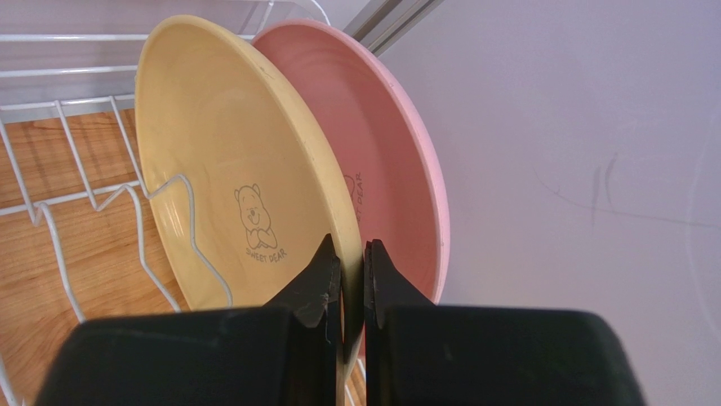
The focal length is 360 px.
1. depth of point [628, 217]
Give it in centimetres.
I'd estimate 24.2 cm.
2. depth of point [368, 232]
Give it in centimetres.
I'd estimate 19.1 cm.
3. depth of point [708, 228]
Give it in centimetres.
I'd estimate 21.5 cm.
